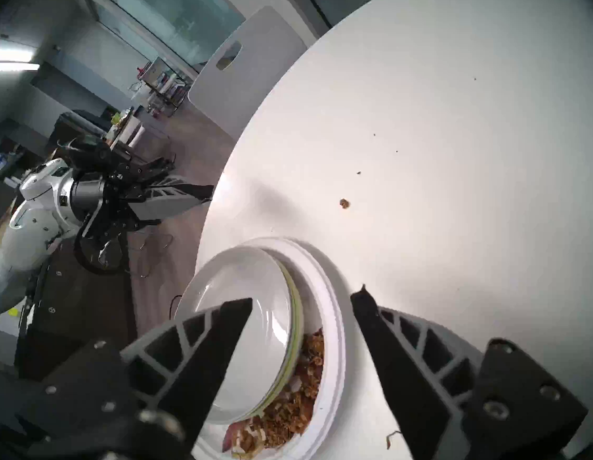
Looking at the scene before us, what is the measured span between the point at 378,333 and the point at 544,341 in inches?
5.74

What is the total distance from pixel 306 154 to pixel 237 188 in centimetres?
14.6

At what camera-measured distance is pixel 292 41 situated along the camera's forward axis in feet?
2.865

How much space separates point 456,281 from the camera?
0.186 m

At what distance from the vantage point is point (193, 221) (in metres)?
2.233

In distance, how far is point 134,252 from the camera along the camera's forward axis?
2834 millimetres

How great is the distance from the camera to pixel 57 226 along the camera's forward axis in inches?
11.50

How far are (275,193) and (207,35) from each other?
9.033 feet

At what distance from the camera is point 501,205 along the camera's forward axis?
18.5 centimetres

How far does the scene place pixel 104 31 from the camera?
3818mm

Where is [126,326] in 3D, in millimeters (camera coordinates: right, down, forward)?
(-1447, 816, 2002)

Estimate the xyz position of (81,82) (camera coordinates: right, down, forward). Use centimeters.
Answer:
(-443.2, -306.0, 435.0)

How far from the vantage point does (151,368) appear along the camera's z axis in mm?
65

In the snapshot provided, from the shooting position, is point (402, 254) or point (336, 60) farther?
point (336, 60)

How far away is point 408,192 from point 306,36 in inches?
43.83

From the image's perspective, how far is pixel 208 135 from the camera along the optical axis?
2.976 m

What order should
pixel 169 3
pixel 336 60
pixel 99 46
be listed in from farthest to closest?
pixel 99 46, pixel 169 3, pixel 336 60

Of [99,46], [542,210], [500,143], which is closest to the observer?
[542,210]

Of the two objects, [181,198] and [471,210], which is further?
[181,198]

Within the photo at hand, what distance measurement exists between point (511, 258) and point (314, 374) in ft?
0.602

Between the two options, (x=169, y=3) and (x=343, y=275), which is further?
(x=169, y=3)

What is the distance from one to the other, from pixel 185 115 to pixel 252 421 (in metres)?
4.688

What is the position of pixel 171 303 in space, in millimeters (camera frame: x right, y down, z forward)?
(-950, 553, 1876)
